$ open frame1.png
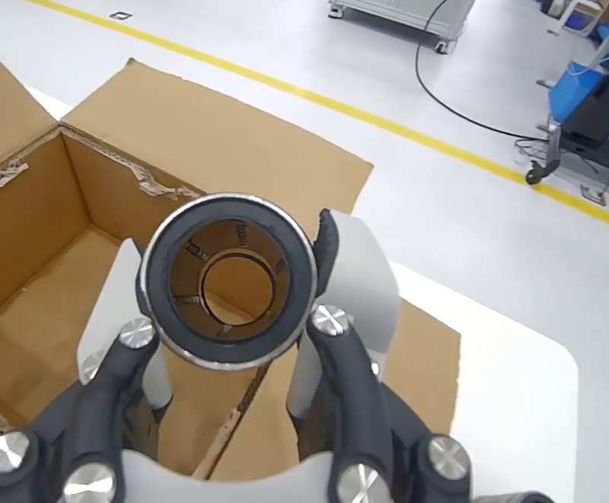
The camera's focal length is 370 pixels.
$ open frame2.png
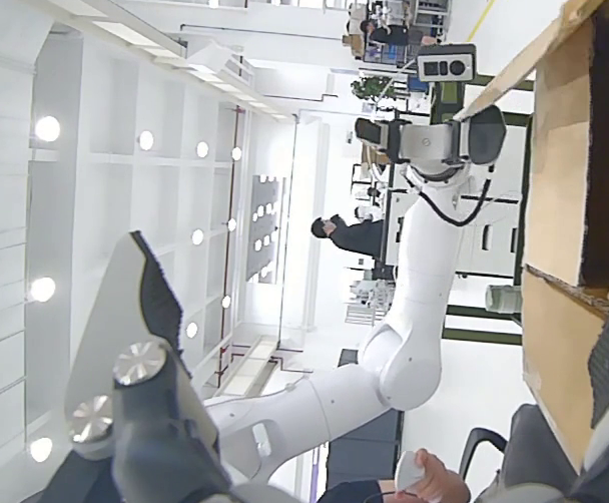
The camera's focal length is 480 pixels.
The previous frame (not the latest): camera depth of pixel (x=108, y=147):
0.325 m
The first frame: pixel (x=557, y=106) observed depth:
2.187 m
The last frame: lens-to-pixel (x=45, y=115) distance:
4.563 m
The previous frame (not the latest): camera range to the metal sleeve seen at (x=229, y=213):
0.100 m
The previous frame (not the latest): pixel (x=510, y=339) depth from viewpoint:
0.504 m
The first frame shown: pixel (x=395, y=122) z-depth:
1.991 m
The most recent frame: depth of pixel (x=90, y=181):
4.819 m
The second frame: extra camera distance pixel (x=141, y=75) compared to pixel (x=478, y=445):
3.974 m
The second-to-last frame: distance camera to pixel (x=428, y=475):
0.071 m
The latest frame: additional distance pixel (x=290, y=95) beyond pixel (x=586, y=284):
6.348 m
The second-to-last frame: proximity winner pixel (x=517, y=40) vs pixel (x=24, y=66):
pixel (x=24, y=66)
